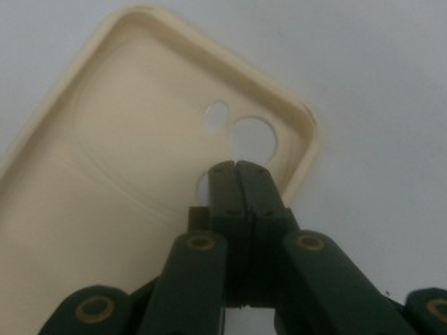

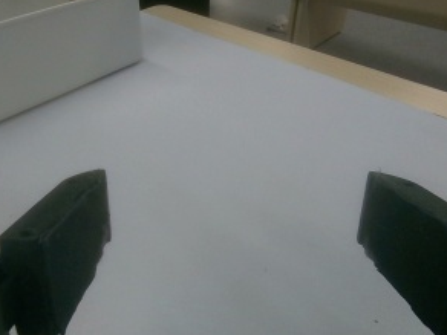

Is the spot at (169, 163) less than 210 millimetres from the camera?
no

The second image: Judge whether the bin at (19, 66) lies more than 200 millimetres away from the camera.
yes

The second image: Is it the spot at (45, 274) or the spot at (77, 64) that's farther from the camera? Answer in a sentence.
The spot at (77, 64) is farther.

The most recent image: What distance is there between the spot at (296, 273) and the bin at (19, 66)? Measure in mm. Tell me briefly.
Close to 317 millimetres.

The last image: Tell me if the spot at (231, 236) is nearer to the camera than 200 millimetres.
no

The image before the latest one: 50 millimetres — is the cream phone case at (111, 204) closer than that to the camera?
no

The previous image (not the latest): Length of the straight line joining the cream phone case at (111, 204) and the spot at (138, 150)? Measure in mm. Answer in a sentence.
My estimate is 21 millimetres.

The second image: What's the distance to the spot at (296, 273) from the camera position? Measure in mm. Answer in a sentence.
It's about 220 millimetres away.

